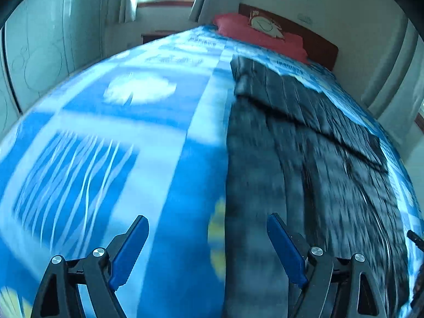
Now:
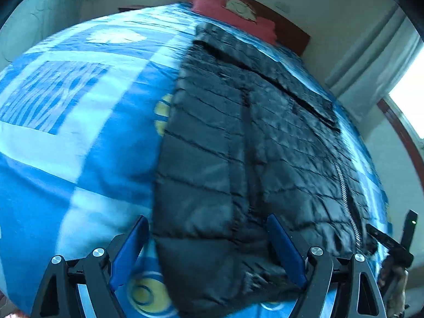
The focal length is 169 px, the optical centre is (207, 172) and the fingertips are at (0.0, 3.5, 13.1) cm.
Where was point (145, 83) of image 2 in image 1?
[188, 185]
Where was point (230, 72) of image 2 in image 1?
[285, 139]
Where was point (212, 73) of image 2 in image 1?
[268, 150]
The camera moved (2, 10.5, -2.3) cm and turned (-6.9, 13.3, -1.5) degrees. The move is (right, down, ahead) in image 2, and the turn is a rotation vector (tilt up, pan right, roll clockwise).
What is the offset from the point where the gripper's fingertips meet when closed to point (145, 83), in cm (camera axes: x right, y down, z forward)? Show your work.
Same point in image 1: (188, 185)
Lens distortion: too large to triangulate
Estimated depth: about 18.4 cm
Right of the camera: about -7.9 cm
Down from the camera: about -11.4 cm
From the fingertips = (right, down, depth) - fingertips = (-7.9, -11.4, 18.4) - (0.0, 3.5, 13.1) = (-7.9, -14.9, 5.3) cm
If I closed now, would that point be between the fingertips? no
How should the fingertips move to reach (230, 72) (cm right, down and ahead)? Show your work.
Same point in image 1: (285, 139)
Lens distortion: too large to triangulate
Estimated depth: about 25.4 cm
Right of the camera: about 3.9 cm
Down from the camera: about -17.3 cm
From the fingertips = (right, down, depth) - fingertips = (3.9, -17.3, 25.4) - (0.0, 3.5, 13.1) = (3.9, -20.8, 12.3) cm
If I closed now, would that point be between the fingertips? no
